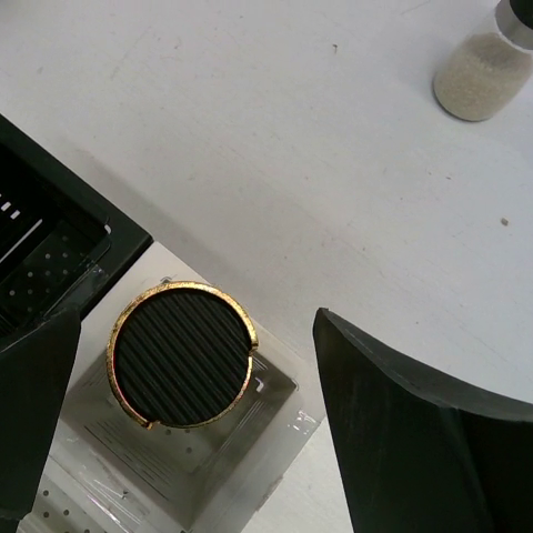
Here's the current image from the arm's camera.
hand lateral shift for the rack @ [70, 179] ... Left: 6cm
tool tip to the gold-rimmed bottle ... 3cm
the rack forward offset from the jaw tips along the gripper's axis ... 8cm
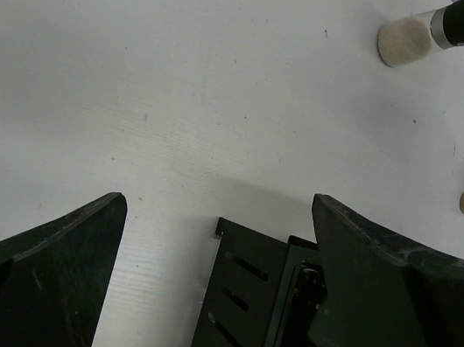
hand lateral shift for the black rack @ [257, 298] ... Right: 3cm
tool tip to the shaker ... 40cm
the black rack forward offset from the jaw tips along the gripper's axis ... 1cm
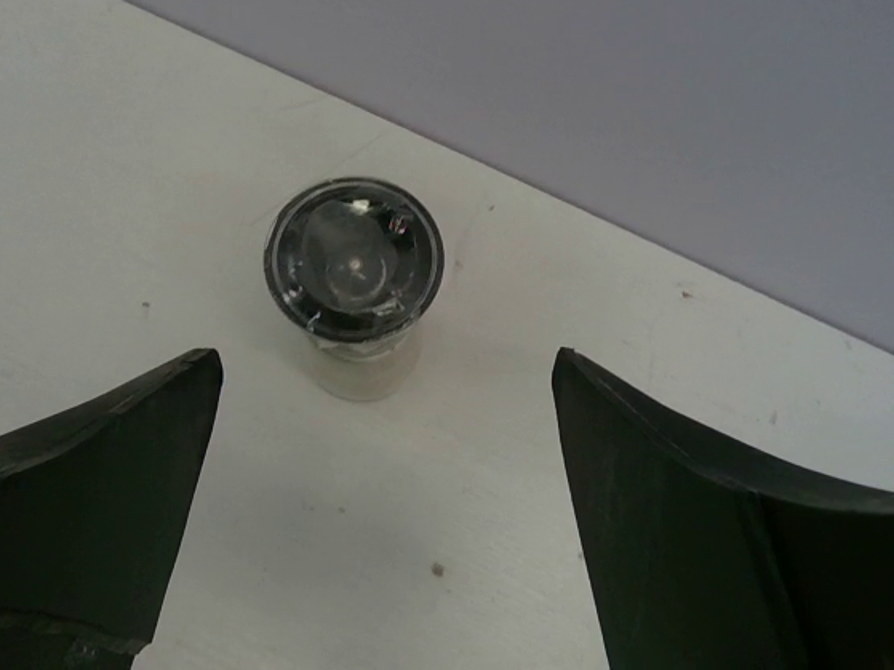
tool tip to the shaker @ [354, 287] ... 7cm
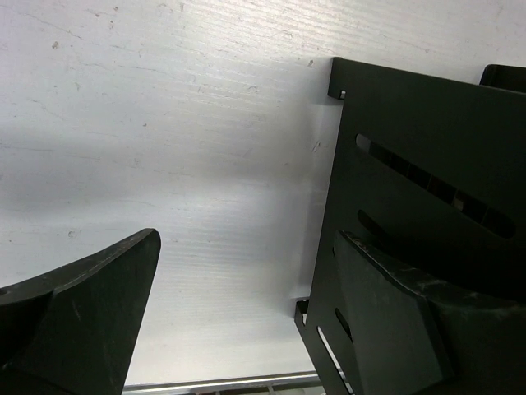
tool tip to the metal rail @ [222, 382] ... 18cm
